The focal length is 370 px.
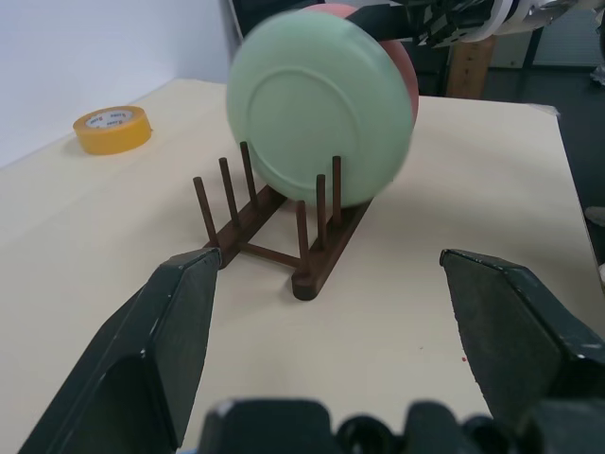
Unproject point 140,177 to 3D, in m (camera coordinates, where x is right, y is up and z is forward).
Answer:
(-0.208, 0.065, 0.476)

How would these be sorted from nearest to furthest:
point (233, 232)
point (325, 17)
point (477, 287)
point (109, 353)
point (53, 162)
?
point (109, 353), point (477, 287), point (325, 17), point (233, 232), point (53, 162)

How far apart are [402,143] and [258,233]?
0.526ft

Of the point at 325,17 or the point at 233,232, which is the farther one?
the point at 233,232

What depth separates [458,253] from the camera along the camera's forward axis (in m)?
0.098

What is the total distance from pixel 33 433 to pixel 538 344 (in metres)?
0.080

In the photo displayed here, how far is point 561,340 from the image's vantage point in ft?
0.199

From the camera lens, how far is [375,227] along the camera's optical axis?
0.367 meters

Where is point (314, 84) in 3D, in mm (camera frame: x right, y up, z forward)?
(9, 109, 284)

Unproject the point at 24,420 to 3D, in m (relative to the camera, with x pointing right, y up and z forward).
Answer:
(-0.178, -0.123, 0.235)

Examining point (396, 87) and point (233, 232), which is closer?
point (396, 87)

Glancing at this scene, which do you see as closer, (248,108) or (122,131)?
(248,108)

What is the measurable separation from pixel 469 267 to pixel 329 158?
9.37 inches

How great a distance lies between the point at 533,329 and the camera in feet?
0.214

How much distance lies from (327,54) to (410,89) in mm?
92

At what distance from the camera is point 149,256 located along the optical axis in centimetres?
35.1

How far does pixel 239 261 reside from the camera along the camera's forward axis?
0.340m

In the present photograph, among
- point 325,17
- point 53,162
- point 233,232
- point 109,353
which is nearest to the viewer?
point 109,353

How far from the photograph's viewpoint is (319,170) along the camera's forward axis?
0.327 meters

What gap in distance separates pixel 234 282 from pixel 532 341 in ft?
0.901

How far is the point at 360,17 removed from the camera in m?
0.273

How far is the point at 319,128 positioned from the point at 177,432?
10.56 inches

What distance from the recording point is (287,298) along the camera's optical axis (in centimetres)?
30.3
